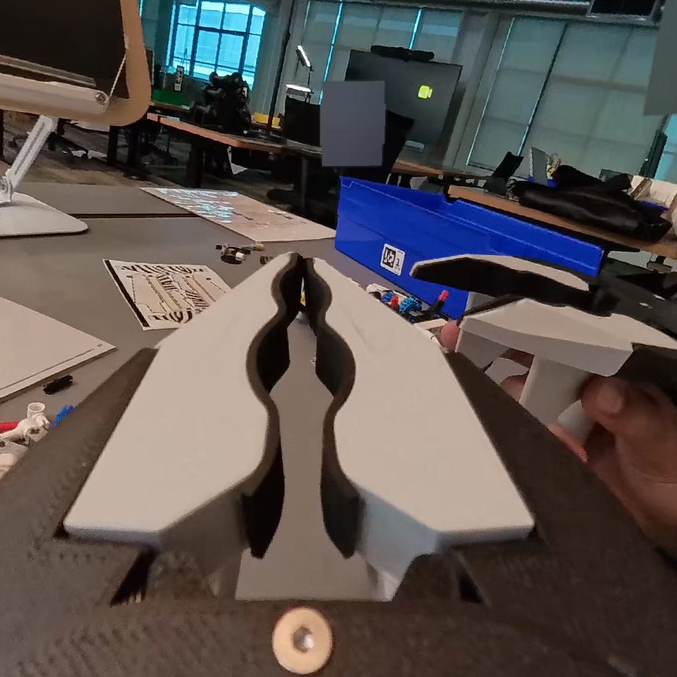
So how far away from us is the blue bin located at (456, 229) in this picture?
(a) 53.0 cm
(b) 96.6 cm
a
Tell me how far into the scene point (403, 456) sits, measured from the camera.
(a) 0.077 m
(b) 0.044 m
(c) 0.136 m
a
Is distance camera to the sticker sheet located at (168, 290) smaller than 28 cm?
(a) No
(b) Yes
a
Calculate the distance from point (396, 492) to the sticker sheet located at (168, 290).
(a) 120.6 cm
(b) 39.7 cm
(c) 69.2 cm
b
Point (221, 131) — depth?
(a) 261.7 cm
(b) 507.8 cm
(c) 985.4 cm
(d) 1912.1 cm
a
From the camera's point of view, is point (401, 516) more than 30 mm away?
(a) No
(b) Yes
b
